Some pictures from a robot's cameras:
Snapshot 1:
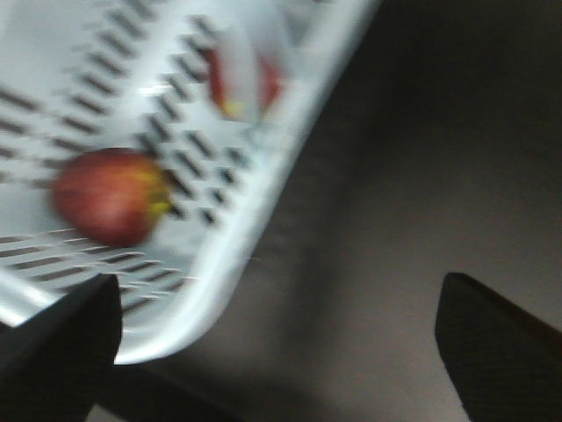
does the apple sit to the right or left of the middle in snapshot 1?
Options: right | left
left
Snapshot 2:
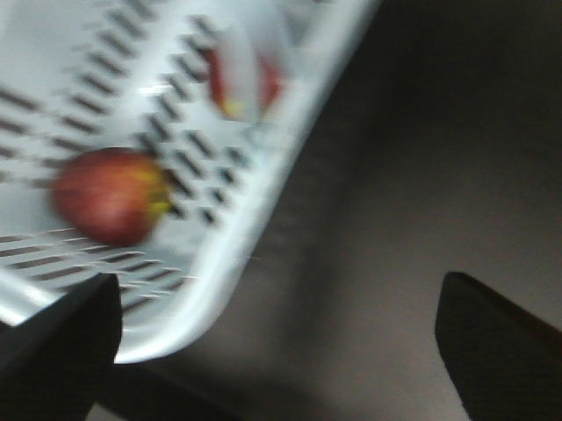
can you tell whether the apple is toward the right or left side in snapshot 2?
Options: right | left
left
